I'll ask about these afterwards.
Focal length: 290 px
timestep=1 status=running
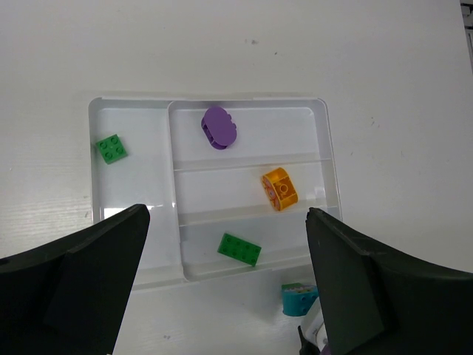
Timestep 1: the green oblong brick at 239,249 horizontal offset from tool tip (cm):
right 1.0
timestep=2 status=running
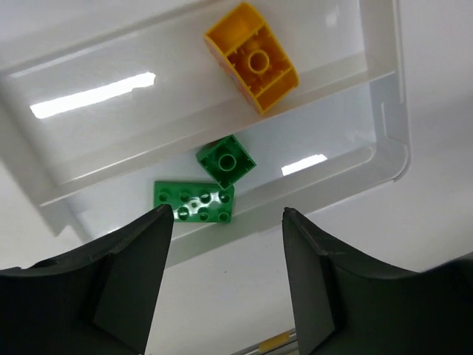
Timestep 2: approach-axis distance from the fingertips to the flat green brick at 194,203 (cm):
5.2
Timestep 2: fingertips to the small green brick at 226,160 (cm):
7.5
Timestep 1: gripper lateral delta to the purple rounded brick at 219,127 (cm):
left 2.3
